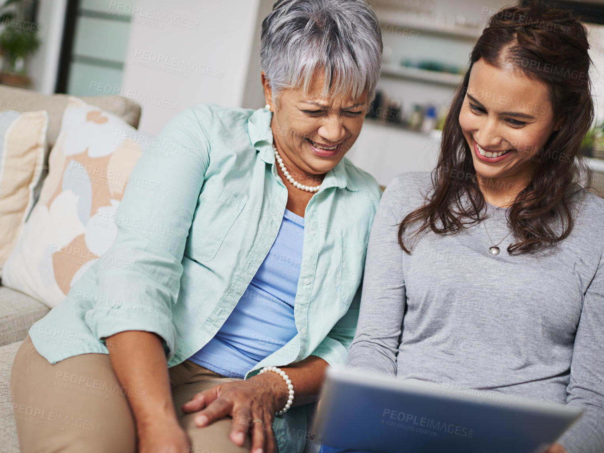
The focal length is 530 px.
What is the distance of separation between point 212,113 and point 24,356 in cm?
64

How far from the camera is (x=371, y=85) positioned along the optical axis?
123cm

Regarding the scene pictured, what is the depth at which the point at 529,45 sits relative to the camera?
103 centimetres

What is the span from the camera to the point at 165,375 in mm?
928

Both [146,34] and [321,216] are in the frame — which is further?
[146,34]

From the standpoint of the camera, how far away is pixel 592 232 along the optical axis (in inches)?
42.7

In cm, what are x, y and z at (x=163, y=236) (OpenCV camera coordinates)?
(-27, 2, 103)

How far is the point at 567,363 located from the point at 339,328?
1.63ft

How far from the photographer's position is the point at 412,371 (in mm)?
1103

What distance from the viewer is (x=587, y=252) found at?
1.06 meters

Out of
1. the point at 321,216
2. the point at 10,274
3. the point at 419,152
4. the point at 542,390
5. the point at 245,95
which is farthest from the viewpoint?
the point at 419,152

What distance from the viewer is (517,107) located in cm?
105

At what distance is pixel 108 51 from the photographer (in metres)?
4.77

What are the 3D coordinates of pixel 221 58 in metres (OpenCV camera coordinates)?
(-0.59, -1.24, 3.94)

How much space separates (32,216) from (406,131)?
13.0 feet

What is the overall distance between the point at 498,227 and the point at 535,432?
1.60 feet

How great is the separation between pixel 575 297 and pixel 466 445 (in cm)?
39

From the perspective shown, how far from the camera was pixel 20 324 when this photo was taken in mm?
1381

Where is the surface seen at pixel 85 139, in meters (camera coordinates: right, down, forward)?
(-0.62, -0.25, 1.52)

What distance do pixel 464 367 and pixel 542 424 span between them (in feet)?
1.08

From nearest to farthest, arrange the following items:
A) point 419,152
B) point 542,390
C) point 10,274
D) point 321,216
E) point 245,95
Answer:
point 542,390
point 321,216
point 10,274
point 245,95
point 419,152

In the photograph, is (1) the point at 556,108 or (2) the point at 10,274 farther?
(2) the point at 10,274

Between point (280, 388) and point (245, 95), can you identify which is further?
point (245, 95)
